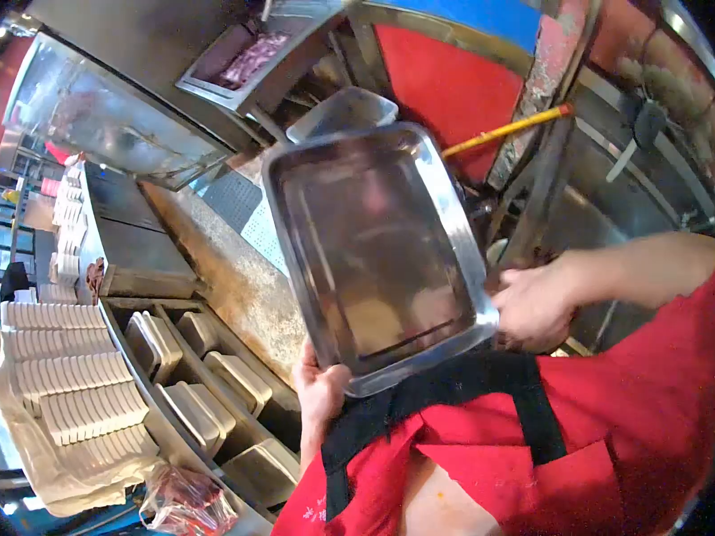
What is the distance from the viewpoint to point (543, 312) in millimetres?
210

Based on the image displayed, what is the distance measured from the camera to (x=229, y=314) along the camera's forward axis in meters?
1.48

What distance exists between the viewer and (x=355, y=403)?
0.30 metres

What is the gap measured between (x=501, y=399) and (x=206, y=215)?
6.267 feet

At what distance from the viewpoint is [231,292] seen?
149.4cm

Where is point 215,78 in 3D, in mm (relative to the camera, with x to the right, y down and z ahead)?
(-635, -858, 898)

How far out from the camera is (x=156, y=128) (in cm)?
97.8

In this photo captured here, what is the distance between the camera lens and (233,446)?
798 millimetres

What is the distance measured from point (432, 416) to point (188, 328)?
4.672 feet

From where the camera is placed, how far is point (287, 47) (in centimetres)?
65.8

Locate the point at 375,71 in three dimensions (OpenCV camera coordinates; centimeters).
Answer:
(7.4, -73.6, 84.1)

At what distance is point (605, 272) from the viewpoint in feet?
0.64

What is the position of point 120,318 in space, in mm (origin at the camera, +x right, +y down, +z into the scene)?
(-996, 219, 826)

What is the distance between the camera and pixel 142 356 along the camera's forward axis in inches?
31.15
